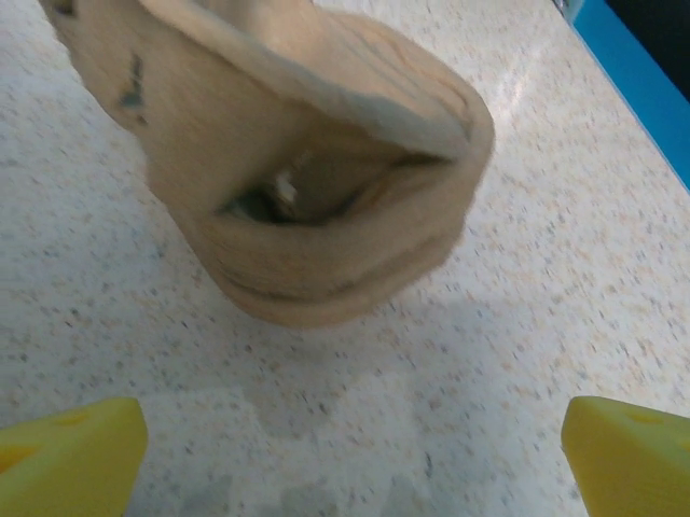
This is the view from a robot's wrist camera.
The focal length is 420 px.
nearest pick (the surface at 411,144, the surface at 672,110): The surface at 411,144.
the surface at 100,343 camera depth: 17.6 centimetres.
sensor-to-surface at 321,245 distance: 11.3 centimetres.
nearer of the surface at 176,374 and the surface at 409,248: The surface at 409,248.
the surface at 378,309 depth (from camera): 19.6 centimetres.
